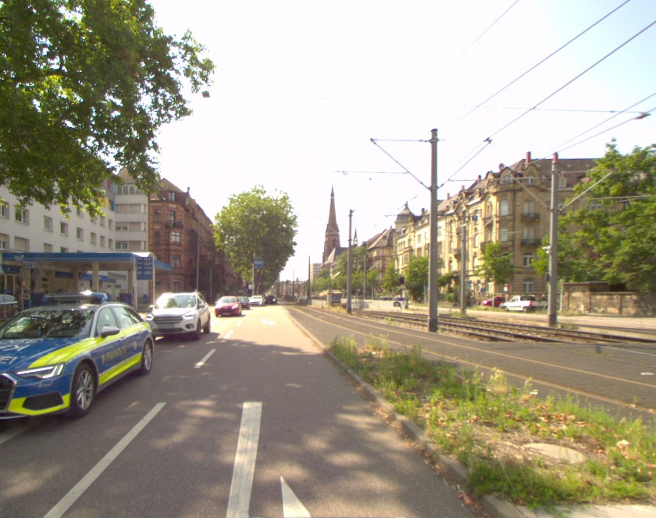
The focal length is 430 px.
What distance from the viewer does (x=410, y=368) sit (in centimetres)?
822

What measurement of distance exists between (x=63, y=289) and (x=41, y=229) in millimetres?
7642

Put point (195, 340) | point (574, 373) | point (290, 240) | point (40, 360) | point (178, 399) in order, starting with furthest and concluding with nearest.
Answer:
point (290, 240) → point (195, 340) → point (574, 373) → point (178, 399) → point (40, 360)

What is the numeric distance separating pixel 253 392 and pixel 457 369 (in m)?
4.16

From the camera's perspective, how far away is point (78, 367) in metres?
4.82

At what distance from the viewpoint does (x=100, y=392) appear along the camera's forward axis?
5.36 m

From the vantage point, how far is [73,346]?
17.2 feet

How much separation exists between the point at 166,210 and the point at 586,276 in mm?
52239

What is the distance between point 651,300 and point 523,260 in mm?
31040

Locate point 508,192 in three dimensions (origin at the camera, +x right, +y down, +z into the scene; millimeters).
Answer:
(23841, -8837, 65309)

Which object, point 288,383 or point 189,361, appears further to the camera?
point 189,361

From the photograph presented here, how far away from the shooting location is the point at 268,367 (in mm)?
9205

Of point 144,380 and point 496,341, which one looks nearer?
point 144,380

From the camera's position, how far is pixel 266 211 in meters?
71.0

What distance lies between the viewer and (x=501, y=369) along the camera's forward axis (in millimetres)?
8960

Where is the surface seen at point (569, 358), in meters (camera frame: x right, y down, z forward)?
(5.44, 2.36, 10.79)

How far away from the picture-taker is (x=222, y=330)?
18.6m

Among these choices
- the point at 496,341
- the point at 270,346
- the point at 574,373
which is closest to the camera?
the point at 574,373

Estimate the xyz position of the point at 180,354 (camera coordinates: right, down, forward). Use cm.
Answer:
(-425, 268, 1133)

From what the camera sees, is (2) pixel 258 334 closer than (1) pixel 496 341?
No

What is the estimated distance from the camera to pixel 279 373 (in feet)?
27.7

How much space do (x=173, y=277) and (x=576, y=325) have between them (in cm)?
5360

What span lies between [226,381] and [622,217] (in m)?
38.0
